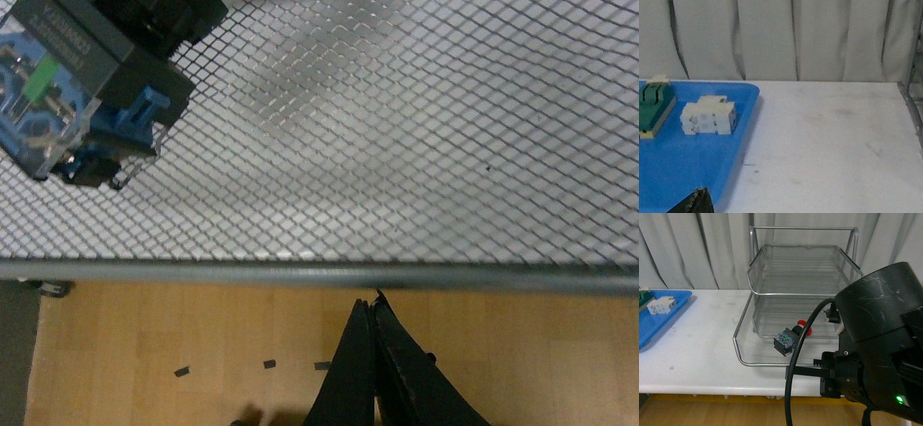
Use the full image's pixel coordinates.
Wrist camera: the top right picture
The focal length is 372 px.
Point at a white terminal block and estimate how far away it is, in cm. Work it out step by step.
Position in the image: (709, 115)
Edge pixels: (681, 114), (735, 114)
Size in pixels = 735 - 681 = 54 px
Actual size ≈ 8.4 cm
Distance from the camera = focal length · actual size / size in pixels = 372 · 8.4 / 54 = 57.9 cm
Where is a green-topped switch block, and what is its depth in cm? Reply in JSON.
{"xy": [648, 107], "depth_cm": 60.1}
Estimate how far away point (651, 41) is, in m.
0.707
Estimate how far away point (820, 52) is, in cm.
72.1
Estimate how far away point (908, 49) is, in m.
0.722
